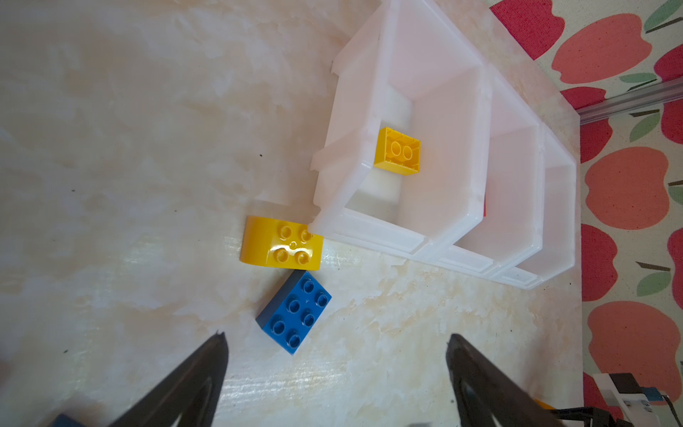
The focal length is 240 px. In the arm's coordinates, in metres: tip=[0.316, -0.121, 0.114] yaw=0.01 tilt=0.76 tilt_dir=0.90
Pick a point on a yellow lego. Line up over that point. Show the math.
Yellow lego: at (278, 243)
Where the gripper would land: (264, 292)
Offset right in the picture ≈ 0.004 m
Offset up in the picture ≈ 0.035 m
Picture right, in the arm's axes = (cos(yaw), sin(yaw)) = (cos(0.01), sin(0.01)) = (1.000, 0.010)
Picture up, in the arm's axes = (-sin(yaw), cos(yaw)) = (-0.010, 1.000)
Move = offset right × picture right + offset up × picture up = 0.004 × (1.000, 0.010) + 0.035 × (-0.010, 1.000) = (0.004, 0.035) m
New position = tip + move = (0.316, -0.121) + (0.004, 0.035) = (0.320, -0.086) m
Distance to move = √(0.004² + 0.035²) = 0.035 m
Lined up already (within 0.02 m)? 0.035 ≥ 0.02, so no
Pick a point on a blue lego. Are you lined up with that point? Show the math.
Blue lego: at (288, 317)
Where the gripper would land: (264, 292)
Offset right in the picture ≈ 0.013 m
Offset up in the picture ≈ -0.015 m
Picture right, in the arm's axes = (cos(yaw), sin(yaw)) = (cos(0.01), sin(0.01)) = (1.000, 0.010)
Picture up, in the arm's axes = (-sin(yaw), cos(yaw)) = (-0.010, 1.000)
Move = offset right × picture right + offset up × picture up = 0.013 × (1.000, 0.010) + (-0.015) × (-0.010, 1.000) = (0.013, -0.015) m
New position = tip + move = (0.316, -0.121) + (0.013, -0.015) = (0.329, -0.136) m
Distance to move = √(0.013² + (-0.015)²) = 0.01985 m
Lined up (within 0.02 m)? 0.01985 < 0.02, so yes
